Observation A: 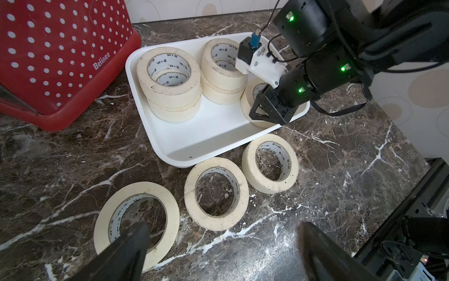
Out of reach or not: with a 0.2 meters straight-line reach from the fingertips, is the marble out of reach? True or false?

true

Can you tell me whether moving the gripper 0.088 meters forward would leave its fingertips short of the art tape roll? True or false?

true

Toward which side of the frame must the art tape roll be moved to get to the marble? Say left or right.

left

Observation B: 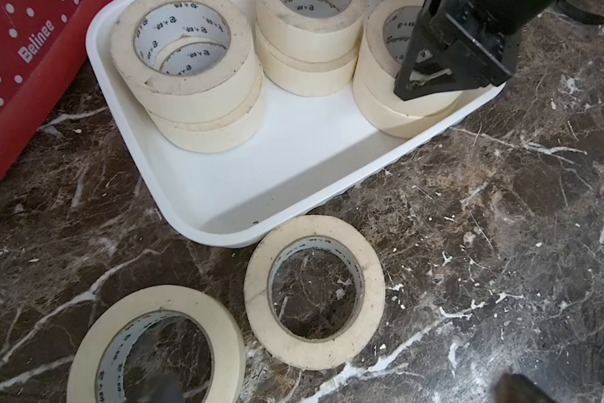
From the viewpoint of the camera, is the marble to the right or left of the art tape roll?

right

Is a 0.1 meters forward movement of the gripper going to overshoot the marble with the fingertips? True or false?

false

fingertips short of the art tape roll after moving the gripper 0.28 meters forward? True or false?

false

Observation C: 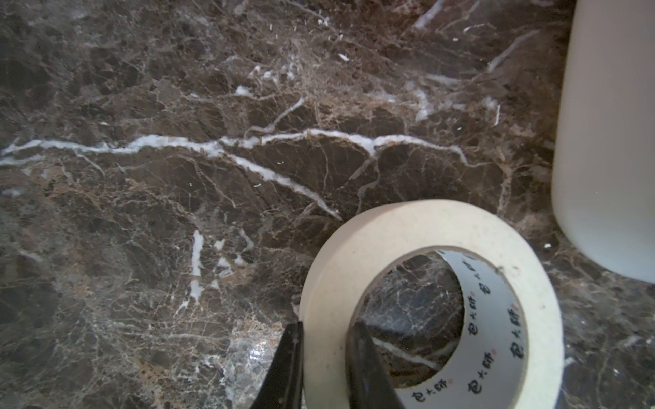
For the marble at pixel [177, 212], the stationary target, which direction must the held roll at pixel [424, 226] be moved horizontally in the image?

left

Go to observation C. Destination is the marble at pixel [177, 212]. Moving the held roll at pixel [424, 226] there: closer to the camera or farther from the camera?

farther

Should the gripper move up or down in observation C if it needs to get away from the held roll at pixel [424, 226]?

down

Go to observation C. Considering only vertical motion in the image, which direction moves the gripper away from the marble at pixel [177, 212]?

down

